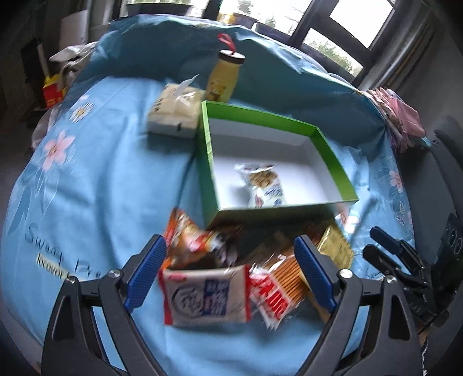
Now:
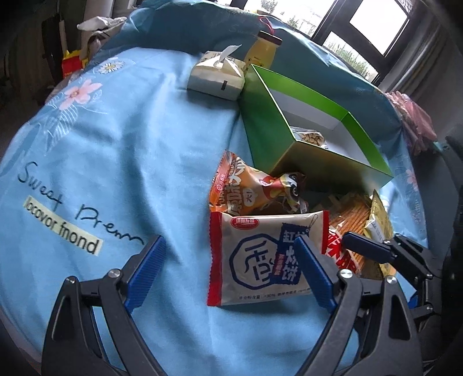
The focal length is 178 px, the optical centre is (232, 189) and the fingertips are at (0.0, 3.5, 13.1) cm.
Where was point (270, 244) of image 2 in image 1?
[198, 291]
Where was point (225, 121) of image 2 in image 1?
[178, 170]
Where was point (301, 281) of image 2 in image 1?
[228, 314]
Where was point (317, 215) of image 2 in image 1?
[237, 270]
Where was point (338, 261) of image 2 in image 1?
[267, 299]
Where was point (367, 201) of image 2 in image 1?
[320, 232]
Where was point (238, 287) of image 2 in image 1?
[180, 316]
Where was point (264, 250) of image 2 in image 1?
[194, 295]
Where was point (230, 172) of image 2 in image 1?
[174, 230]
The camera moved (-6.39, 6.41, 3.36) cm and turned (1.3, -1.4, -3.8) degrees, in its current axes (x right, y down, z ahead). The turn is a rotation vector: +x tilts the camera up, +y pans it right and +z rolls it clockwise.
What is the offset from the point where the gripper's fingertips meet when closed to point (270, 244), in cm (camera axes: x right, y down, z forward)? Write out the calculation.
Same point in image 1: (198, 291)
Lens distortion: too large to triangulate
Depth ~ 11.9 cm
Right of the camera ~ 2.7 cm
Down from the camera ~ 3.9 cm
Offset = (right, down, depth) - fingertips = (2.7, 3.9, 11.9) - (0.0, 3.5, 13.1) = (2.7, 0.4, -1.2) cm
Is that point where the fingertips would close? maybe
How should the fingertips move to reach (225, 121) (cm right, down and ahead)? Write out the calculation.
Same point in image 1: (178, 170)
Lens distortion: small
Corrected for the turn = (178, 170) rotated by (-1.3, 1.4, 3.8) degrees = (184, 171)
Shift in y = 171 - 121 = 50 px
Pixels from centre = 171 - 189 = -18 px
Depth = (focal length * move down - pixels from centre * move ahead) / shift = (178 * 6.41 - (-18) * 3.36) / 50 = (1140.98 - (-60.48)) / 50 = 1201.46 / 50 = 24.0 cm
Right of the camera ~ -1.0 cm
Down from the camera ~ -9.7 cm
Offset = (right, down, depth) - fingertips = (-1.0, -9.7, 24.0) - (0.0, 3.5, 13.1) = (-1.0, -13.2, 10.9) cm
Is that point where the fingertips would close? no
